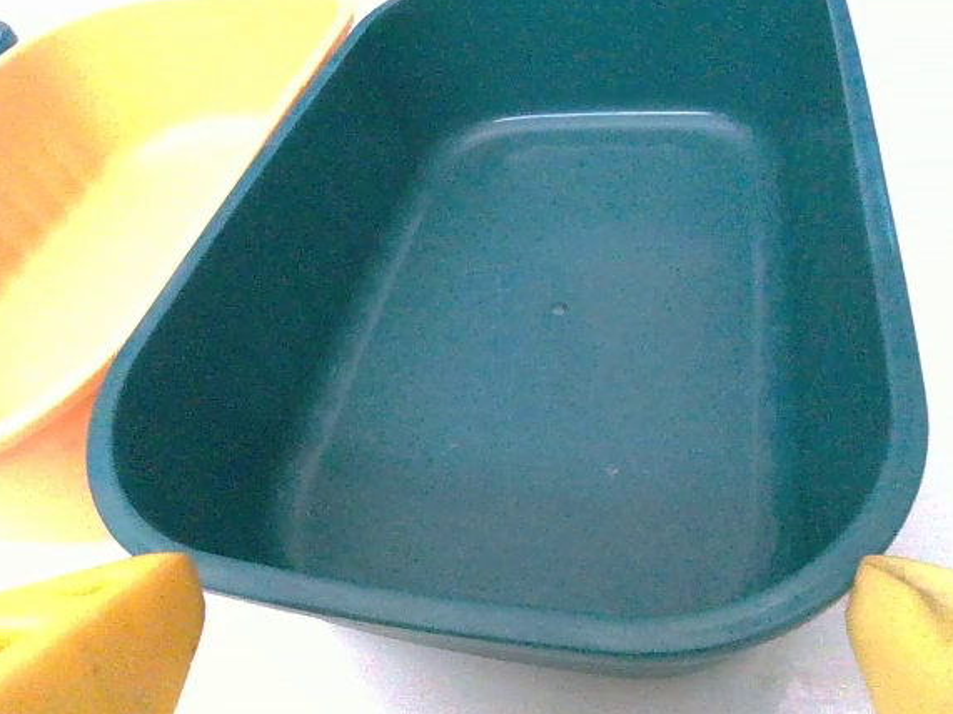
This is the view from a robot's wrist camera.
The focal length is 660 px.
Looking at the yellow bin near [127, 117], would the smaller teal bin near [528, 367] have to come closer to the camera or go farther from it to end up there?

Farther

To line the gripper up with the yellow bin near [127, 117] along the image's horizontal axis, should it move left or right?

Left

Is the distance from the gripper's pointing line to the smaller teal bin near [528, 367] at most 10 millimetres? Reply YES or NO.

NO

